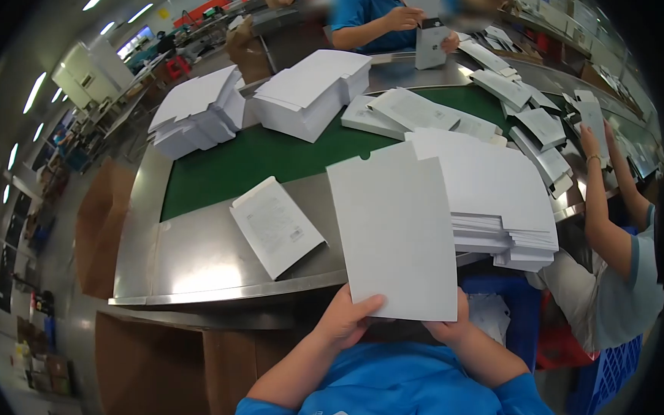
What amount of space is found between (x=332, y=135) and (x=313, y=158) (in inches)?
3.10

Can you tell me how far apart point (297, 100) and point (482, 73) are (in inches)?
24.46

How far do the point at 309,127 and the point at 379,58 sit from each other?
23.64 inches

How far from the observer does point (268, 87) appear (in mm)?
568

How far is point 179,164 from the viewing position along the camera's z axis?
64.3 centimetres

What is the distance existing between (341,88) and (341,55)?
11.4 centimetres

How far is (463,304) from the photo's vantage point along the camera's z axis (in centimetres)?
24.3

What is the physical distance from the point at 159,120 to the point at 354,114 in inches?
22.07

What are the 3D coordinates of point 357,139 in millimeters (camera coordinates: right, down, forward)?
(64, -169, 556)

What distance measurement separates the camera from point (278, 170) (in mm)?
556

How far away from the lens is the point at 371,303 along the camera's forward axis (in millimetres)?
261

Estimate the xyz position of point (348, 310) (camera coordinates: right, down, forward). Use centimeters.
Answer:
(2.3, 13.1, 27.7)

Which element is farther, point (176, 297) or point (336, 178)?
point (176, 297)

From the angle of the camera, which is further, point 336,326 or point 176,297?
point 176,297

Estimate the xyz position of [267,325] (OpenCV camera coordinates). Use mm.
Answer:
(-477, 872, 1532)

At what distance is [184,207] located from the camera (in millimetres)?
552

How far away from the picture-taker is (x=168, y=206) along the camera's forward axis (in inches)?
22.35

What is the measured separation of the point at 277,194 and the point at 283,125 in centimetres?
21.1

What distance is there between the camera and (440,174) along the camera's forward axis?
0.214m

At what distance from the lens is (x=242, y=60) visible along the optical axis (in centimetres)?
162.0
